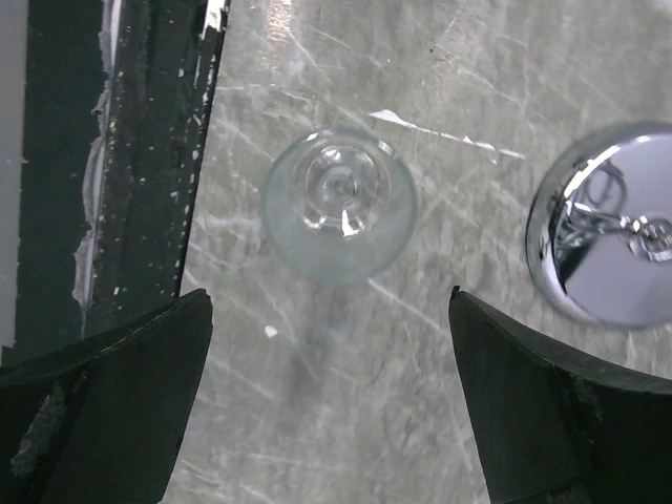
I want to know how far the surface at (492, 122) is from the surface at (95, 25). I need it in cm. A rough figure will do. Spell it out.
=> twenty-six centimetres
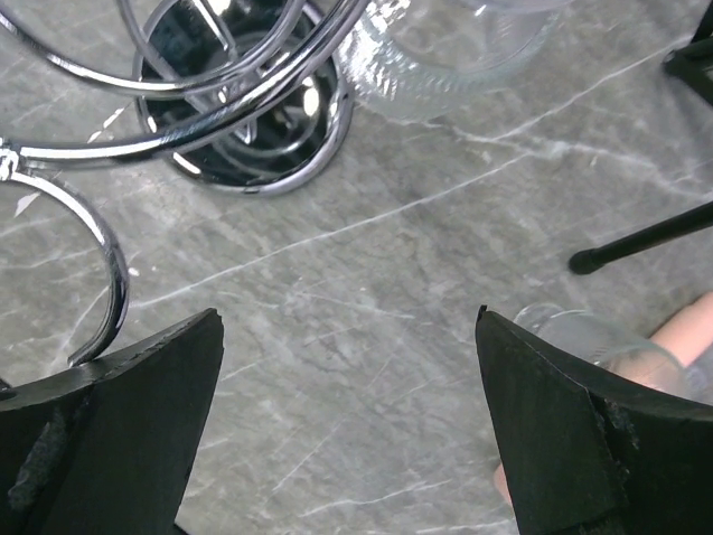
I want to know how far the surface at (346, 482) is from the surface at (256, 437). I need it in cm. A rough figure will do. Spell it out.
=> nine centimetres
